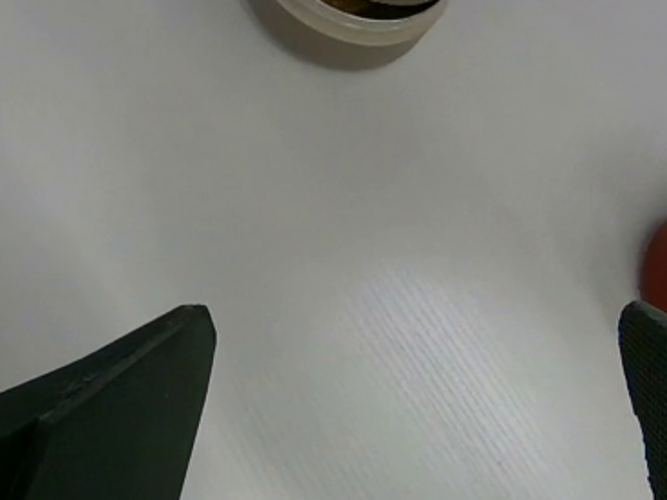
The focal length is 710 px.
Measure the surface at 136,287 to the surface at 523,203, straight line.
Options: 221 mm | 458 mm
221 mm
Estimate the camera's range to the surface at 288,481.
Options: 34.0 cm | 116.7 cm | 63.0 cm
34.0 cm
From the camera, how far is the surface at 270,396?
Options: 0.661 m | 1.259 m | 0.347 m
0.347 m
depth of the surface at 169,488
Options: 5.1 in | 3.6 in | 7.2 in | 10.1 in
5.1 in
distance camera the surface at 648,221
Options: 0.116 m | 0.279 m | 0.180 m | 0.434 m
0.434 m
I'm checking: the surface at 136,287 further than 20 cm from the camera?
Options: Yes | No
Yes
